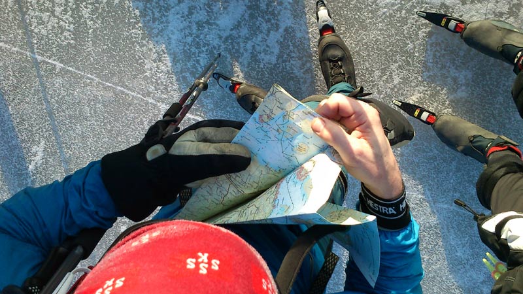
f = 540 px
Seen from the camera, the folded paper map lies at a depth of 83.4 centimetres.
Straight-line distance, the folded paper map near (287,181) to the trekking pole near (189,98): 39.2 centimetres.
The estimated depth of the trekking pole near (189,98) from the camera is 113.9 centimetres.
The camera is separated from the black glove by 88.7 centimetres.
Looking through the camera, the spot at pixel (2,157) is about 147.3 centimetres away.
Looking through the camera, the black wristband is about 84.0 centimetres away.
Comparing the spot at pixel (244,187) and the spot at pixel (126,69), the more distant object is the spot at pixel (126,69).
